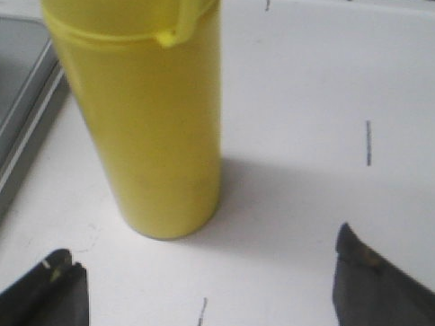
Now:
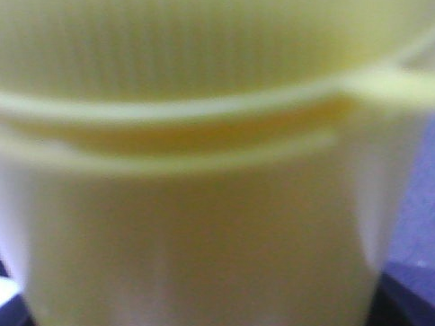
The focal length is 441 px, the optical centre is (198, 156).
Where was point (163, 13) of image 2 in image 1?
out of view
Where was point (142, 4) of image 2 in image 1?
out of view
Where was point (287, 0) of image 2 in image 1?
out of view
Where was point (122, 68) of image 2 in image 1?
out of view
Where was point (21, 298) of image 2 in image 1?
on the gripper
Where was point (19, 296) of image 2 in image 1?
on the gripper
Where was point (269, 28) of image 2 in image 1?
out of view
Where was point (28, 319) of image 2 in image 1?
on the gripper
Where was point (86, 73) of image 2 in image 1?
out of view
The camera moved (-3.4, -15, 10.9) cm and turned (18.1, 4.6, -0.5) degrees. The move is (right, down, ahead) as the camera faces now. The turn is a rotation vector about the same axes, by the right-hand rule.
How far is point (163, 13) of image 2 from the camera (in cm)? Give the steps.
Match in image 1: out of view, so can't triangulate
Depth by eye ≈ 25.6 cm
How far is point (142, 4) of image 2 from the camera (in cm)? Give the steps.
Match in image 1: out of view, so can't triangulate
Depth by eye ≈ 25.4 cm
